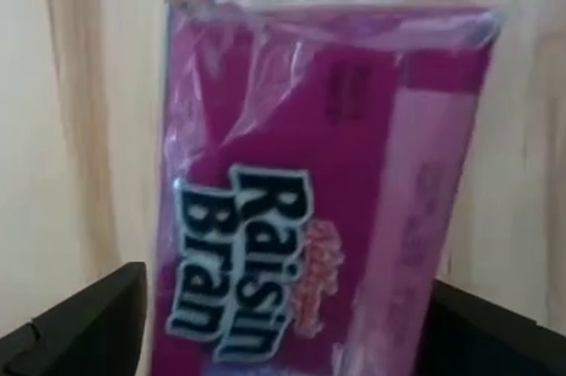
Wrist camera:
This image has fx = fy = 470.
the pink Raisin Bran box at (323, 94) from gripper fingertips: 0.061 m
